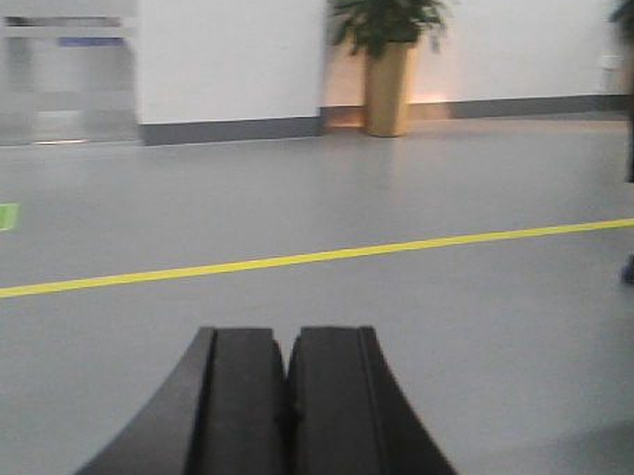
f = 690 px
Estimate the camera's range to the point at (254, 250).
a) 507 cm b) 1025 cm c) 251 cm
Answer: c
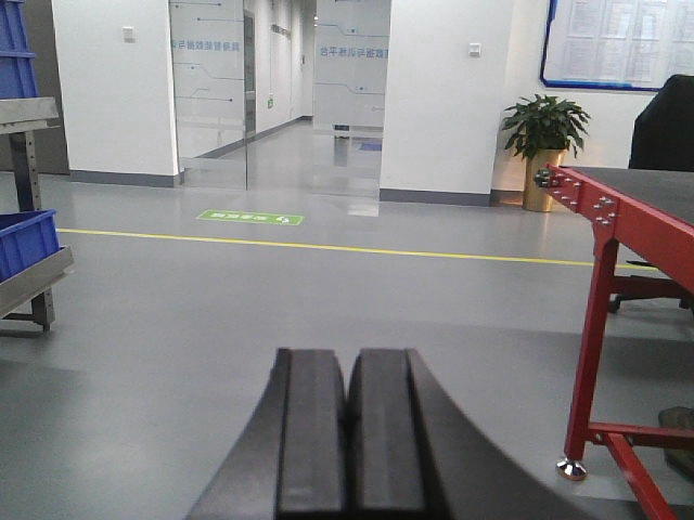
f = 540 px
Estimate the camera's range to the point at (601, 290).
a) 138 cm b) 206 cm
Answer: a
